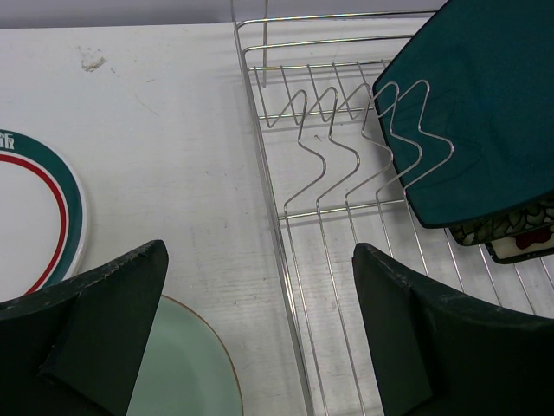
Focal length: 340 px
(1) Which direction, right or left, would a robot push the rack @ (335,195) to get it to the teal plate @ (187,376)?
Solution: left
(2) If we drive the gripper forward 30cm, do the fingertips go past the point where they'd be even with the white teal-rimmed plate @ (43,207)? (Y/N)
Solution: Y
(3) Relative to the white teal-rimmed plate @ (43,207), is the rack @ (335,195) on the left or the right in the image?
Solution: right
